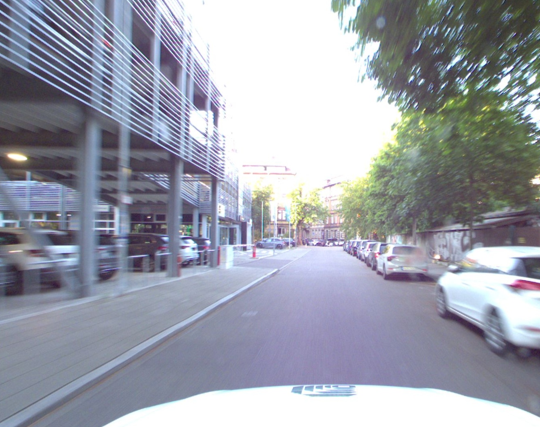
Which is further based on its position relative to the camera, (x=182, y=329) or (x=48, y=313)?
(x=48, y=313)

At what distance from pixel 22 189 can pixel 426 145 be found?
30.0 meters

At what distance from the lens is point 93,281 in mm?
9846

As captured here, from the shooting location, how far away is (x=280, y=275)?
17080 millimetres

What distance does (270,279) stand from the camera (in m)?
15.3

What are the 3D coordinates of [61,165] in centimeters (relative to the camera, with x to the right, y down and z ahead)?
(-1034, -232, 2152)

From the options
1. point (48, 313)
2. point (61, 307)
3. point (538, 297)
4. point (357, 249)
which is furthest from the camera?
point (357, 249)

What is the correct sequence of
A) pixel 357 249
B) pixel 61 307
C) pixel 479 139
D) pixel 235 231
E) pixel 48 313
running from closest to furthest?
pixel 48 313 < pixel 61 307 < pixel 479 139 < pixel 357 249 < pixel 235 231

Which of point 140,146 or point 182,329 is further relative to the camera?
point 140,146

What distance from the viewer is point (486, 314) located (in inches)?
209

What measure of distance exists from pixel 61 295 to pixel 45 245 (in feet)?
4.52

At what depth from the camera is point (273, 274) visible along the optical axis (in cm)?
1785

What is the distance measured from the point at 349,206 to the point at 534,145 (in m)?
39.1

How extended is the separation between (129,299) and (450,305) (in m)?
6.62

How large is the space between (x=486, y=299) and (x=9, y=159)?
2345 cm

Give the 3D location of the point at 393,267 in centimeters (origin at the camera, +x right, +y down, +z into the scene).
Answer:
(481, 208, 1467)

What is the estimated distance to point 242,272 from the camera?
655 inches

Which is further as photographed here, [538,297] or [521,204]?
[521,204]

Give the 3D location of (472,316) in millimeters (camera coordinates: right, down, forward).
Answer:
(3233, 1617, 5803)

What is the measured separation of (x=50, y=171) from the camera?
80.2ft

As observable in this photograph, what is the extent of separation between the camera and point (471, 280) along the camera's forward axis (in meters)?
5.93

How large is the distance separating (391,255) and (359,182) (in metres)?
34.1

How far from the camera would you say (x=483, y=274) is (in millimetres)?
5574
